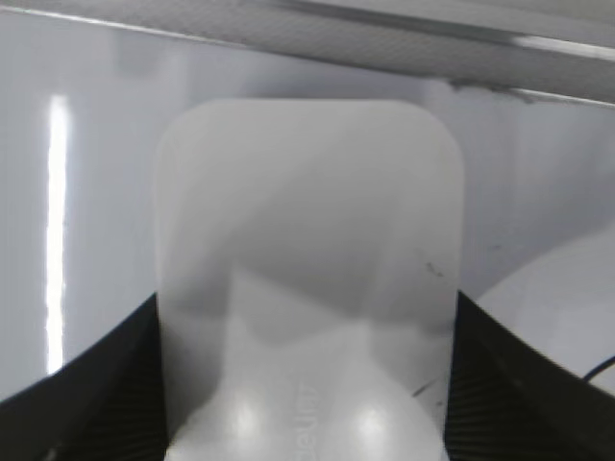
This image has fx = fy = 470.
Q1. For this image, determine the depth of the eraser located at x=307, y=279. Give it in cm.
A1. approx. 9.4 cm

Q2. Depth to the point at x=105, y=228, please. Give it in cm.
A2. approx. 12.8 cm

Q3. how far away is the point at x=381, y=371 from the camera in this shot
Give it in cm.
A3. approx. 9.8 cm

Q4. How far would I have to move to get from the point at x=215, y=235 to the eraser located at x=307, y=279 in a straight line? Give it in cm.
A4. approx. 2.0 cm

Q5. How far into the scene is the point at x=279, y=191, counting from the camera? Give it in cm.
A5. approx. 9.2 cm

Q6. In this photo, does the point at x=185, y=182 lie less than 5 cm from the point the shot was taken from? Return a boolean.
A6. false

Q7. In this picture, how far from the camera is the point at x=120, y=16? Give it in cm.
A7. approx. 11.1 cm

